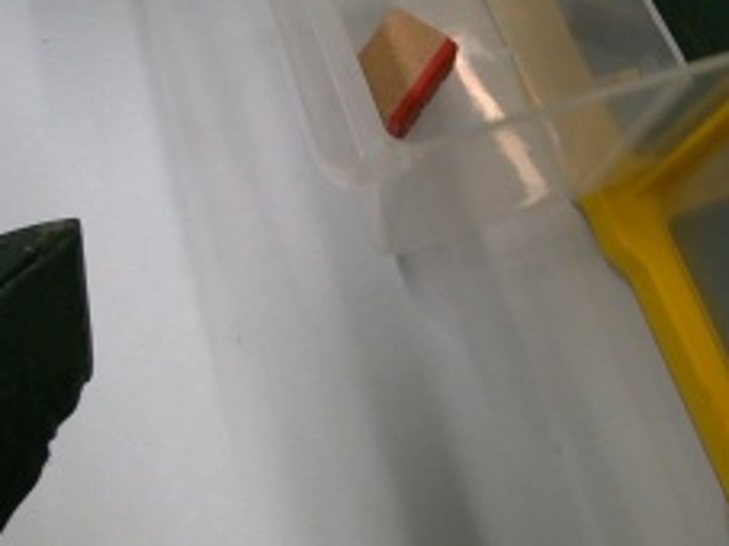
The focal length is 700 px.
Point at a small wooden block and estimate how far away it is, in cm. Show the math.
Pixel: (409, 52)
Opposite edges: (367, 49), (433, 94)
Size in the image = √((433 − 367)² + (94 − 49)²) = 80 px
Real size ≈ 2.5 cm
Distance = focal length × real size ÷ size in the image = 700 × 2.5 ÷ 80 = 21.9 cm
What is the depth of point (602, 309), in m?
0.23
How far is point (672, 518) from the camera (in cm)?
20.7
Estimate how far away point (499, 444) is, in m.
0.21
